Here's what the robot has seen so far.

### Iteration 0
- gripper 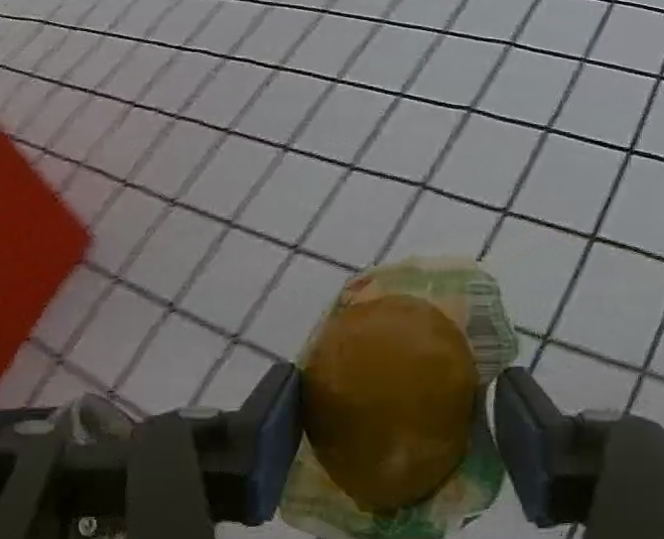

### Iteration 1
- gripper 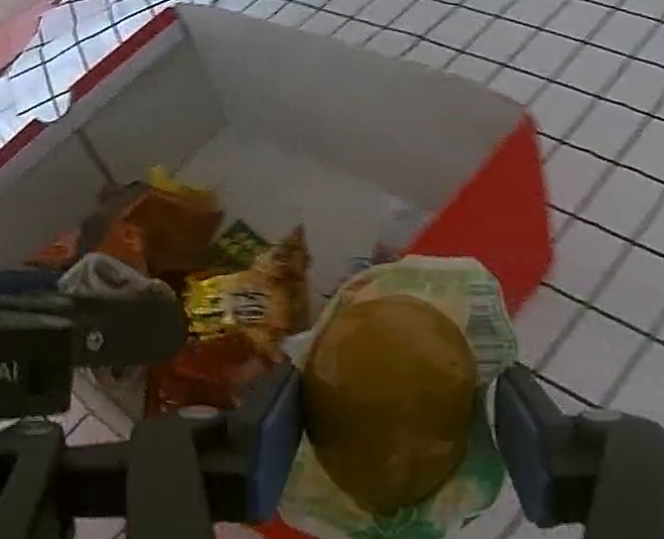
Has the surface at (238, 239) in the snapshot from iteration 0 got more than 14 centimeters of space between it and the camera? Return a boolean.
true

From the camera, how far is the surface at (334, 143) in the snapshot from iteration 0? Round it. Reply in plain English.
Along the camera's viewing axis, the surface at (334, 143) in the snapshot from iteration 0 is 34 centimeters out.

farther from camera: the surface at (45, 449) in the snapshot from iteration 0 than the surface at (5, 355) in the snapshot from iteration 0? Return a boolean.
false

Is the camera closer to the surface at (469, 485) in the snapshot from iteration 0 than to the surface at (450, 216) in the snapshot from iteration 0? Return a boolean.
true

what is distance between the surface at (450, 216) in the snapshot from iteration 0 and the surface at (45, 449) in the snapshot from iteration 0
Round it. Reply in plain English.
The direct distance between the surface at (450, 216) in the snapshot from iteration 0 and the surface at (45, 449) in the snapshot from iteration 0 works out to 24 centimeters.

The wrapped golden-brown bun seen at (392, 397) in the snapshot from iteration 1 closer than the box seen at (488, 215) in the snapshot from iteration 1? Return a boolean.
true

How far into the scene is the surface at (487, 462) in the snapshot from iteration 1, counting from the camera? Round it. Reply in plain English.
Looking through the camera, the surface at (487, 462) in the snapshot from iteration 1 is about 13 centimeters away.

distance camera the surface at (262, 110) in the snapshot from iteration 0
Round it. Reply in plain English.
The surface at (262, 110) in the snapshot from iteration 0 lies at roughly 37 centimeters from the camera.

